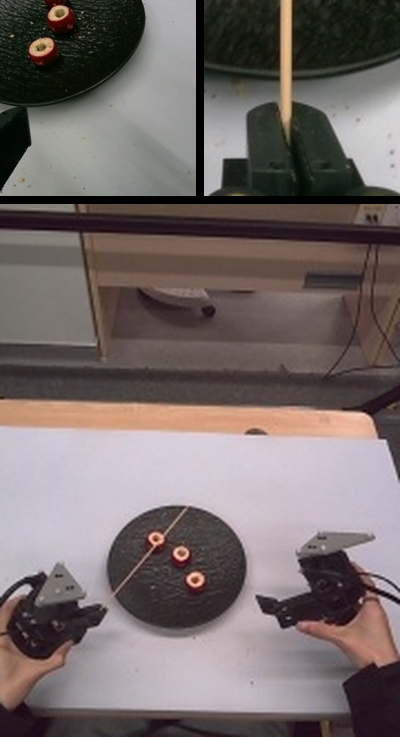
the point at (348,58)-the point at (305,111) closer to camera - the point at (305,111)
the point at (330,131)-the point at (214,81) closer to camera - the point at (330,131)
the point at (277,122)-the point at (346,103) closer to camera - the point at (277,122)
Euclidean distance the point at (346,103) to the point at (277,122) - 7.4 cm
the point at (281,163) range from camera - 8.0 cm
